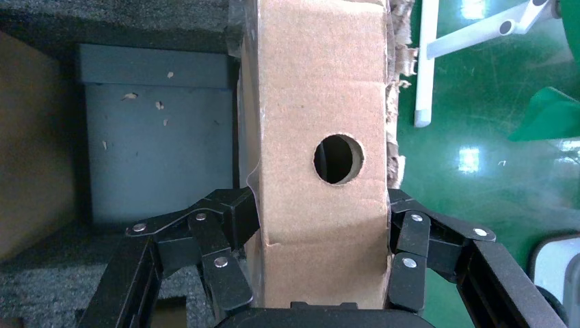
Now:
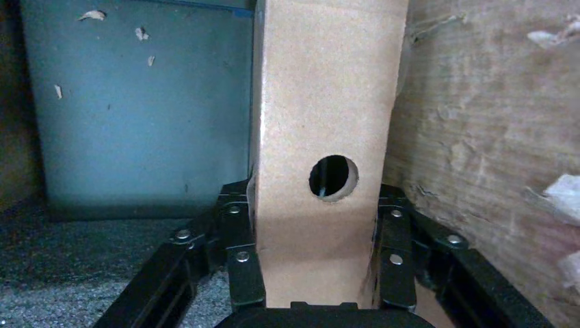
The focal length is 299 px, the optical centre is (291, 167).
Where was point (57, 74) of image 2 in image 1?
[104, 134]
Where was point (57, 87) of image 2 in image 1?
[104, 142]
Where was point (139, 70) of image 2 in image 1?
[158, 129]
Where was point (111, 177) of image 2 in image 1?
[137, 201]
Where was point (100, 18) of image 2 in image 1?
[134, 98]
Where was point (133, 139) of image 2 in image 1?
[152, 175]
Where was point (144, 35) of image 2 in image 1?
[161, 106]
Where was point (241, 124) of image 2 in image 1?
[227, 161]
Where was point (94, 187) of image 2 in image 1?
[125, 209]
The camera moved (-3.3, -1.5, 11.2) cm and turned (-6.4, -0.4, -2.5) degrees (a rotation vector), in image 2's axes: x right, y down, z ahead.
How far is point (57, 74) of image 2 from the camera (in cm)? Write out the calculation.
Same point in image 1: (104, 134)
Lens distortion: small
Without the rotation = (104, 134) rotated by (6.4, 0.4, 2.5) degrees = (105, 92)
Shift in x = 105 - 57 = 48 px
Pixels from centre = 105 - 291 = -186 px
Depth = (focal length · move right - pixels from centre · move ahead) / shift = (299 · (-3.3) - (-186) · 11.2) / 48 = (-986.7 - (-2083.2)) / 48 = 1096.5 / 48 = 22.8 cm
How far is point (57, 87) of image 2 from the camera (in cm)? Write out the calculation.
Same point in image 1: (104, 142)
Lens distortion: small
Without the rotation = (104, 142) rotated by (6.4, 0.4, 2.5) degrees = (106, 100)
Shift in x = 106 - 57 = 49 px
Pixels from centre = 106 - 291 = -185 px
Depth = (focal length · move right - pixels from centre · move ahead) / shift = (299 · (-3.3) - (-185) · 11.2) / 49 = (-986.7 - (-2072)) / 49 = 1085.3 / 49 = 22.1 cm
